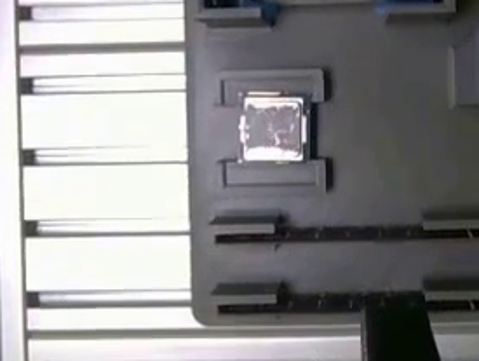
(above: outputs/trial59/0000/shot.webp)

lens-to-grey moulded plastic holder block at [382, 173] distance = 14.1in
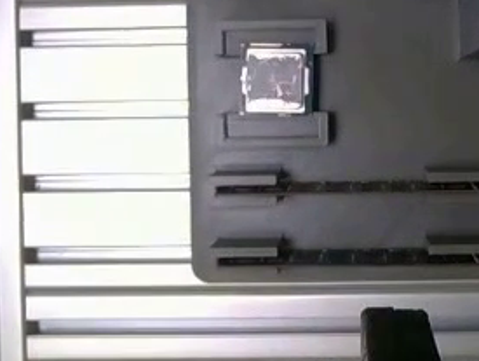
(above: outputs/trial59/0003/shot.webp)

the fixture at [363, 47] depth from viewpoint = 13.7in
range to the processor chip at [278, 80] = 13.7in
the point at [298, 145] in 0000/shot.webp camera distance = 13.9in
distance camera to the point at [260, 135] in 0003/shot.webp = 14.0in
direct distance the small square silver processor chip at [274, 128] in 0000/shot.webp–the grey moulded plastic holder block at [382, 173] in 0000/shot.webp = 2.4in
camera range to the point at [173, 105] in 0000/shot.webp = 15.0in
